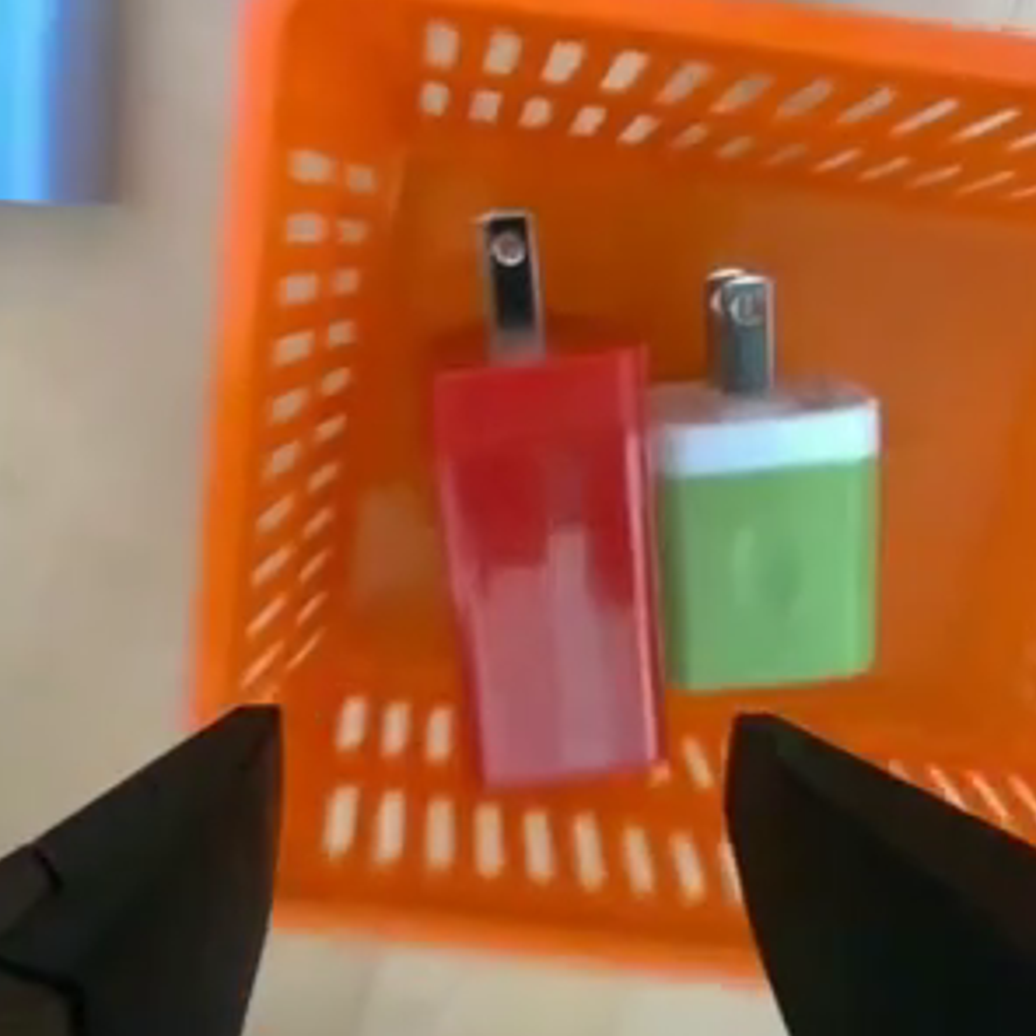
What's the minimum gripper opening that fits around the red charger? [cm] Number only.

2.6

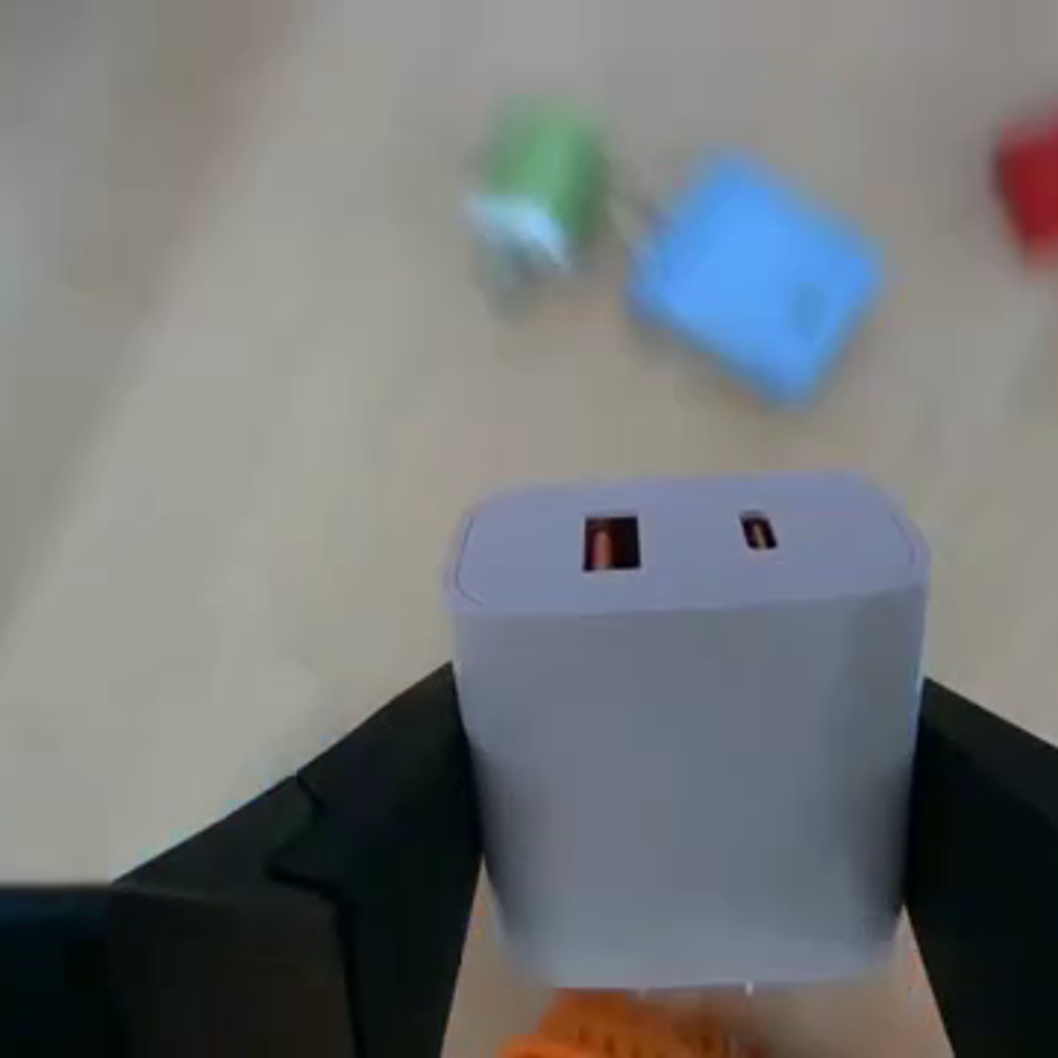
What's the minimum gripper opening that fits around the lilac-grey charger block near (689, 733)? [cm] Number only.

3.9

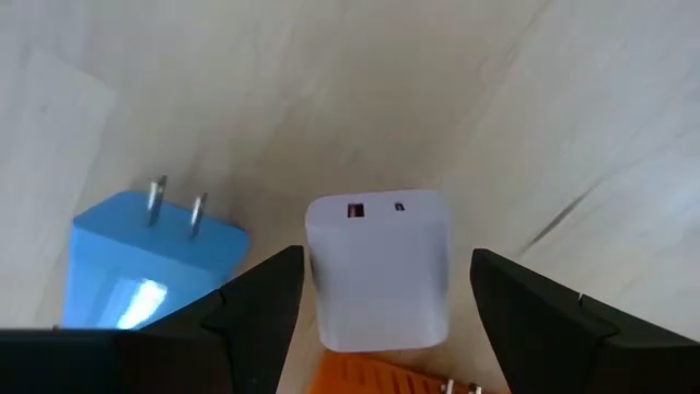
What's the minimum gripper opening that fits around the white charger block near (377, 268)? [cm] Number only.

3.9

